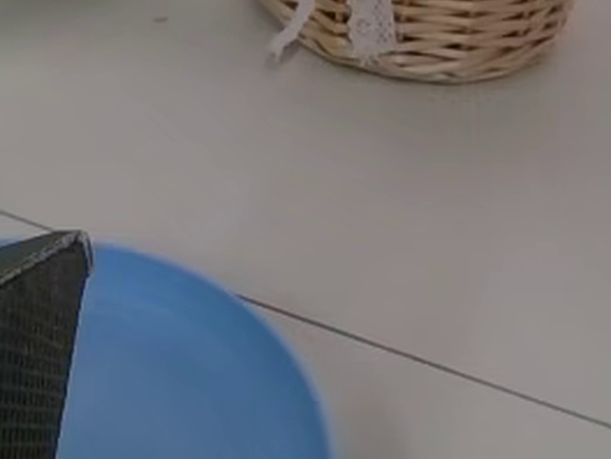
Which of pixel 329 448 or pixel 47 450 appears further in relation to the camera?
pixel 329 448

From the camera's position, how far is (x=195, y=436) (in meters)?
0.287

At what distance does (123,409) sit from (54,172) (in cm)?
14.7

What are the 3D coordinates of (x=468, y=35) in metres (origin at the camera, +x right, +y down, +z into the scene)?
(0.085, -0.101, 0.483)

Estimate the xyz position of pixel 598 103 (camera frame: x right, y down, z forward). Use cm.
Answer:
(16.2, -7.0, 51.3)

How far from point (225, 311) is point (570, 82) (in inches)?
11.84

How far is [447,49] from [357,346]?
0.208 meters

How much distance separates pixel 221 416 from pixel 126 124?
0.629 feet

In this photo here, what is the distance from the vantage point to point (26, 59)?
0.478 meters

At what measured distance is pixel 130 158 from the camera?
41.7 centimetres

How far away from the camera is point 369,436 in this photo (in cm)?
30.5

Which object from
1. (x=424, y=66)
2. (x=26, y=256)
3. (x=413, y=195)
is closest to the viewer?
(x=26, y=256)

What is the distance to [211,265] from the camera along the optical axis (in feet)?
1.199

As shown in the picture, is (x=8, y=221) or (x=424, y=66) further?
(x=424, y=66)

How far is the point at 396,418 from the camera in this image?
12.36 inches

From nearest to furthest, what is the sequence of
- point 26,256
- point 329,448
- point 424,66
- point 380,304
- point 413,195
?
point 26,256 < point 329,448 < point 380,304 < point 413,195 < point 424,66

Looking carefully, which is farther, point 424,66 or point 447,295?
point 424,66

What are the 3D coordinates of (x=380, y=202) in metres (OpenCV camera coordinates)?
(0.033, -0.012, 0.413)

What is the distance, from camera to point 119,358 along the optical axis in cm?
30.9

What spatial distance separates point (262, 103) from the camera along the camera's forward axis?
0.467 metres

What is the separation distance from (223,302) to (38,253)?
23.0 cm

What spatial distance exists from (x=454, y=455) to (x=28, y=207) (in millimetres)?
200

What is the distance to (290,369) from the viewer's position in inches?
11.71
